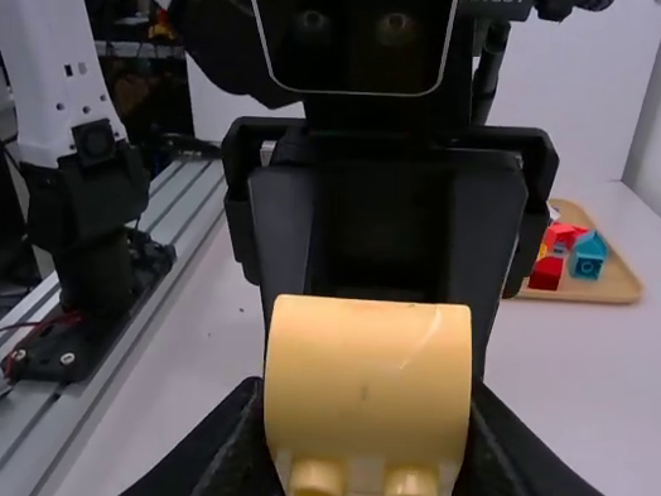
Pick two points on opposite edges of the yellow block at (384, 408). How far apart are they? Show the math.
Real span ≈ 3.1 cm
Edges: (264, 408), (469, 408)
Apparent span = 469 - 264 = 205 px
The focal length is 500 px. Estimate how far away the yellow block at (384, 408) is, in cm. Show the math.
Distance from the camera = focal length · real span / apparent span = 500 · 3.1 / 205 = 7.6 cm
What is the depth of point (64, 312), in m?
0.445
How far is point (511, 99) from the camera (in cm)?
84.5
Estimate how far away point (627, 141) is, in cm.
86.6
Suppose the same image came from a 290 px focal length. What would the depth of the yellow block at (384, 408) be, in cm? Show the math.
Distance from the camera = focal length · real span / apparent span = 290 · 3.1 / 205 = 4.4 cm
